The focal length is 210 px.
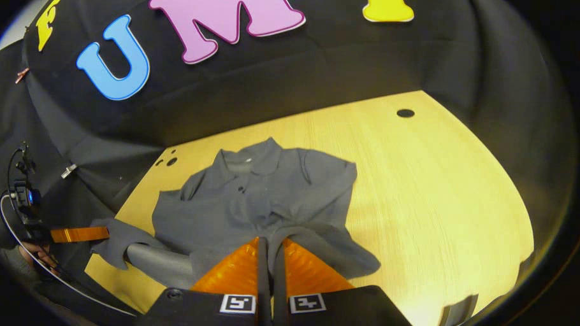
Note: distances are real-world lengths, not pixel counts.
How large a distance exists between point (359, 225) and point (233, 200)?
0.267 metres

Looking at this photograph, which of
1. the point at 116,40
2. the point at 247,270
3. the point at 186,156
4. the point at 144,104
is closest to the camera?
the point at 247,270

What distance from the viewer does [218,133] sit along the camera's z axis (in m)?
0.737

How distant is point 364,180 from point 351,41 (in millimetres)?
392

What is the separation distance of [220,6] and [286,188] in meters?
0.507

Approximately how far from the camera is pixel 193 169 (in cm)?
62.3

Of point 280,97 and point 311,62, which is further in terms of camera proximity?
point 280,97

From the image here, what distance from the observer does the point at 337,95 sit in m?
0.590

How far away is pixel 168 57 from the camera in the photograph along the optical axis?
1.411 feet

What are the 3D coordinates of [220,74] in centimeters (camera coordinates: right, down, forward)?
(-19.3, -28.5, 50.5)

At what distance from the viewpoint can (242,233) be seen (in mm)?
351

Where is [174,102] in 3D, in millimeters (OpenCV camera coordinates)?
(-377, -228, 570)

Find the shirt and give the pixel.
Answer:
(251, 198)

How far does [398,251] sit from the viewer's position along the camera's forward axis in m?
0.257

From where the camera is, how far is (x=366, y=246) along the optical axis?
287 millimetres

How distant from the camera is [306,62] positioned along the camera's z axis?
48.3cm

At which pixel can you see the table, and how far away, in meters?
(431, 186), 0.322 meters

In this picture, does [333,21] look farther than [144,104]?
No

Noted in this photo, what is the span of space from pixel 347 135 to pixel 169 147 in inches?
30.25
